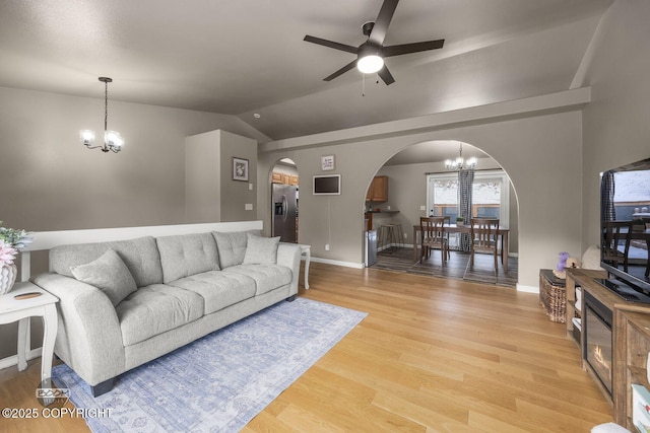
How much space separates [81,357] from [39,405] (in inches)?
11.8

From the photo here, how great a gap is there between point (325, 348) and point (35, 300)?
1.87 meters

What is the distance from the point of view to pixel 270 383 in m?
1.63

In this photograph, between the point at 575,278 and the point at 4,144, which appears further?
the point at 4,144

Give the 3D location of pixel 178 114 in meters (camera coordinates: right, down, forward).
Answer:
(-2.77, -1.93, 4.74)

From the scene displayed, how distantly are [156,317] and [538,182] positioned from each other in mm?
4424

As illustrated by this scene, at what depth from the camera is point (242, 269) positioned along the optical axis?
274 cm

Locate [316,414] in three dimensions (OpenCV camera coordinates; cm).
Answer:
(-5, 110, 140)

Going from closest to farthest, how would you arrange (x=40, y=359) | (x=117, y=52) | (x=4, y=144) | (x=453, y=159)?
(x=40, y=359) < (x=117, y=52) < (x=4, y=144) < (x=453, y=159)

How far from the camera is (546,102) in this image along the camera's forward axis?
298 cm

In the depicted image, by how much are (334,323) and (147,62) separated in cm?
361

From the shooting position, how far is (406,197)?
7223 millimetres

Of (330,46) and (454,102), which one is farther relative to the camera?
(454,102)

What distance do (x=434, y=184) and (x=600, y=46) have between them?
4.51 m

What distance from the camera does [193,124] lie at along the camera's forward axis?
194 inches

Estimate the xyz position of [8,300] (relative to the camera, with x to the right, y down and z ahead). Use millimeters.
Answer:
(-1795, 478, 1428)

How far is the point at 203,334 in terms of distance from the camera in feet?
6.71

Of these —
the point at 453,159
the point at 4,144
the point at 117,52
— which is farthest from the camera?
the point at 453,159

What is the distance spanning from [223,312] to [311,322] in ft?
2.69

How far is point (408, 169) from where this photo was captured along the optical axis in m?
7.16

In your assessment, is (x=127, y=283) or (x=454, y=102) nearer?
(x=127, y=283)

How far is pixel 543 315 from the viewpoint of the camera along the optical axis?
2652mm

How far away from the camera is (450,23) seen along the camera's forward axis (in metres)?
2.48
